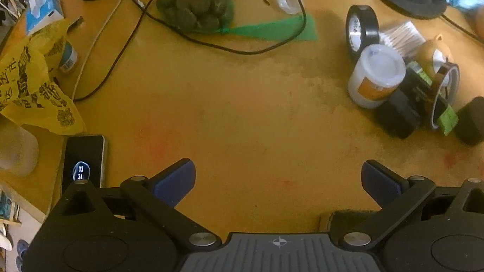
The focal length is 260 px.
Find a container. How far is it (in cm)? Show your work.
Position in the image: (380, 69)
Edge pixels: (357, 61), (393, 91)
Size in the image = √((393 - 357)² + (91 - 61)²) = 47 px
Physical size ≈ 5.0 cm
Depth = focal length · physical size / size in the image = 260 · 5.0 / 47 = 27.7 cm
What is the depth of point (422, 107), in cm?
27.0
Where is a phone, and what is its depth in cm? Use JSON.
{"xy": [84, 152], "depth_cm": 26.0}
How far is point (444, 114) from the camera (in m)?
0.279
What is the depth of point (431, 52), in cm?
28.1
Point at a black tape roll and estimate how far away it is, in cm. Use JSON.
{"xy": [362, 25], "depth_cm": 28.1}
